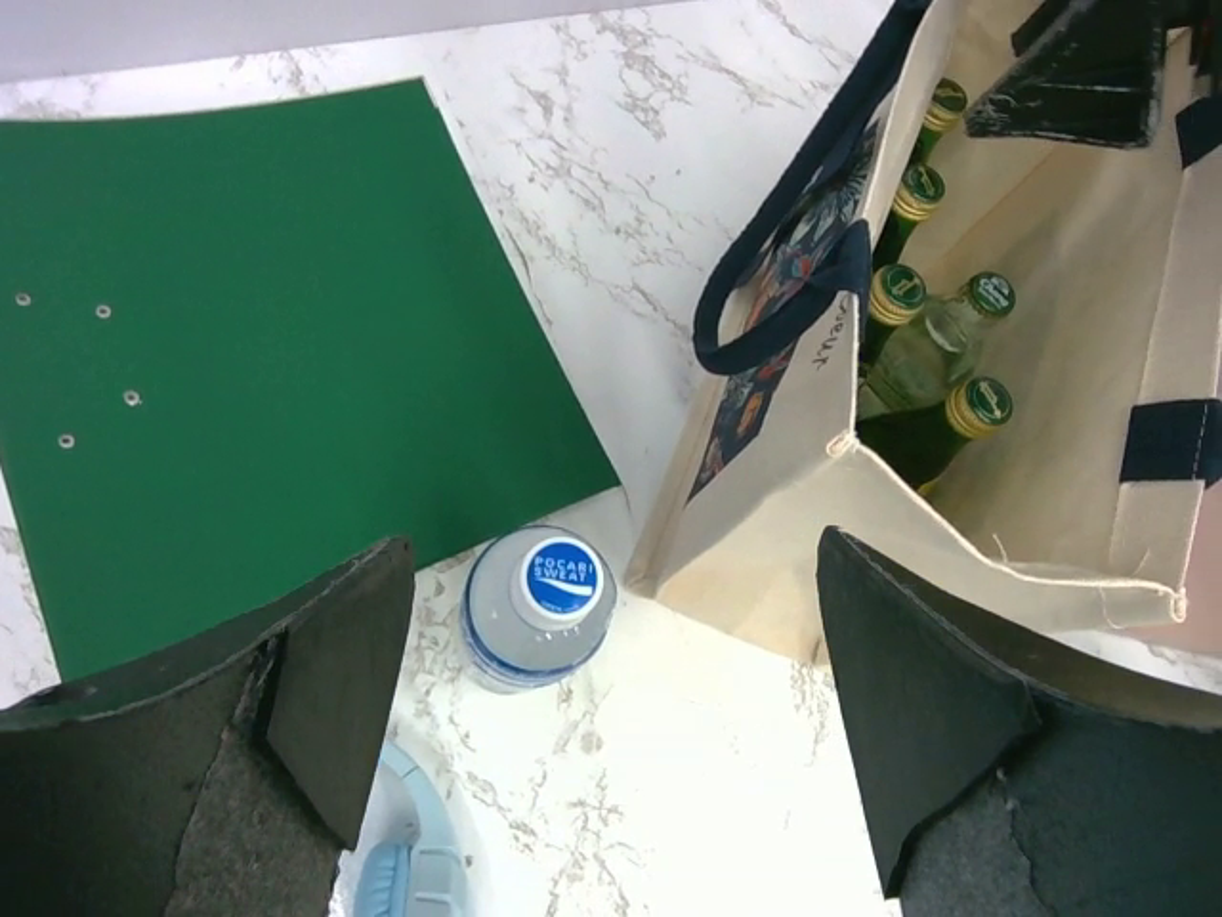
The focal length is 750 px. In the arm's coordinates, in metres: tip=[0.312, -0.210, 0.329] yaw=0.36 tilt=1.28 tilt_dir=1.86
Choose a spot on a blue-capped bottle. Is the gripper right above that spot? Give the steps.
Blue-capped bottle: at (541, 587)
Spot straight below the gripper: (529, 657)
Gap right in the image ~ -0.001 m
Gap up in the image ~ 0.019 m
Image right, in the arm's axes = (cos(yaw), sin(yaw)) = (cos(0.36), sin(0.36)) = (0.936, 0.352)
Image up, in the arm's axes = (-sin(yaw), cos(yaw)) = (-0.352, 0.936)
Move = gap right * image right + gap up * image up = -0.001 * (0.936, 0.352) + 0.019 * (-0.352, 0.936) = (-0.008, 0.017) m
Goal = tip + move = (0.312, -0.210) + (-0.008, 0.017) = (0.304, -0.193) m
Distance to move = sqrt((-0.008)**2 + 0.017**2) = 0.019 m
Lined up (within 0.02 m)? 0.019 < 0.02, so yes
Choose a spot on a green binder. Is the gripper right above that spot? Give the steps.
Green binder: at (277, 362)
Spot straight below the gripper: (529, 657)
Gap right in the image ~ -0.134 m
Gap up in the image ~ 0.168 m
Image right, in the arm's axes = (cos(yaw), sin(yaw)) = (cos(0.36), sin(0.36)) = (0.936, 0.352)
Image up, in the arm's axes = (-sin(yaw), cos(yaw)) = (-0.352, 0.936)
Move = gap right * image right + gap up * image up = -0.134 * (0.936, 0.352) + 0.168 * (-0.352, 0.936) = (-0.185, 0.110) m
Goal = tip + move = (0.312, -0.210) + (-0.185, 0.110) = (0.127, -0.100) m
Distance to move = sqrt((-0.185)**2 + 0.110**2) = 0.215 m
Lined up (within 0.02 m)? 0.215 >= 0.02, so no
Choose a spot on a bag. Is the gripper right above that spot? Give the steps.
Bag: at (1058, 524)
Spot straight below the gripper: (529, 657)
Gap right in the image ~ 0.217 m
Gap up in the image ~ 0.055 m
Image right, in the arm's axes = (cos(yaw), sin(yaw)) = (cos(0.36), sin(0.36)) = (0.936, 0.352)
Image up, in the arm's axes = (-sin(yaw), cos(yaw)) = (-0.352, 0.936)
Move = gap right * image right + gap up * image up = 0.217 * (0.936, 0.352) + 0.055 * (-0.352, 0.936) = (0.184, 0.128) m
Goal = tip + move = (0.312, -0.210) + (0.184, 0.128) = (0.496, -0.082) m
Distance to move = sqrt(0.184**2 + 0.128**2) = 0.224 m
Lined up (within 0.02 m)? 0.224 >= 0.02, so no
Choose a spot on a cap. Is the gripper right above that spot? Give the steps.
Cap: at (978, 405)
Spot straight below the gripper: (529, 657)
Gap right in the image ~ 0.201 m
Gap up in the image ~ 0.117 m
Image right, in the arm's axes = (cos(yaw), sin(yaw)) = (cos(0.36), sin(0.36)) = (0.936, 0.352)
Image up, in the arm's axes = (-sin(yaw), cos(yaw)) = (-0.352, 0.936)
Move = gap right * image right + gap up * image up = 0.201 * (0.936, 0.352) + 0.117 * (-0.352, 0.936) = (0.147, 0.180) m
Goal = tip + move = (0.312, -0.210) + (0.147, 0.180) = (0.459, -0.030) m
Distance to move = sqrt(0.147**2 + 0.180**2) = 0.232 m
Lined up (within 0.02 m)? 0.232 >= 0.02, so no
